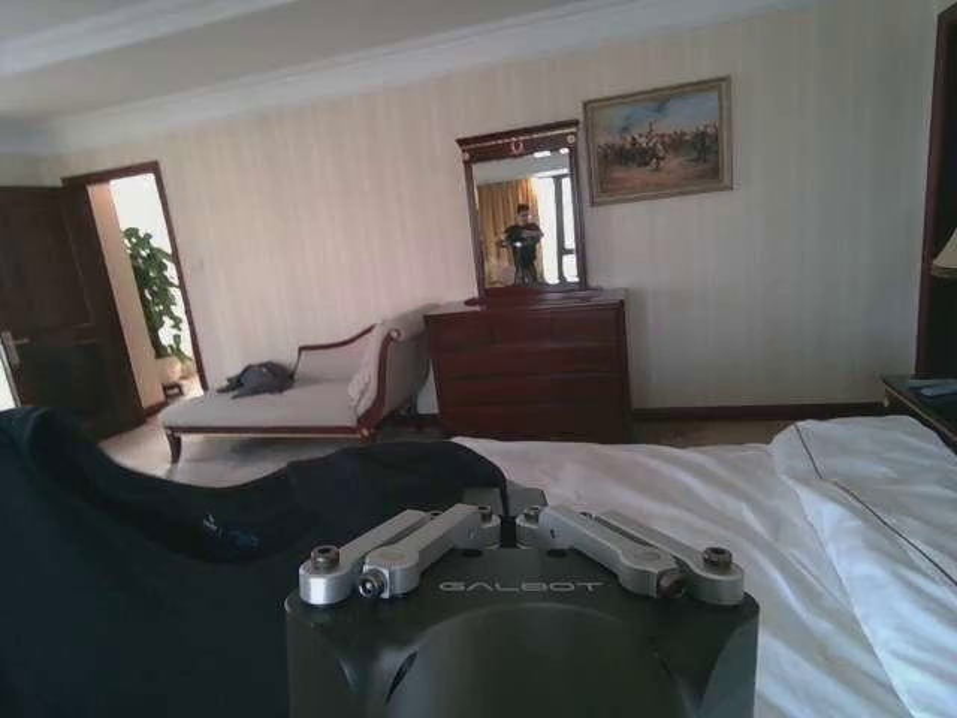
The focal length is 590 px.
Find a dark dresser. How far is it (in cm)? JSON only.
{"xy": [524, 368], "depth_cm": 339.8}
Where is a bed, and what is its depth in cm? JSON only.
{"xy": [703, 479], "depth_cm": 159.7}
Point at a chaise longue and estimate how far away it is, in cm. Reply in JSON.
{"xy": [298, 395], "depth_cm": 388.3}
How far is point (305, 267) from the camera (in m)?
4.157
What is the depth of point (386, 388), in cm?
340.3
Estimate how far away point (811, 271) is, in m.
3.299
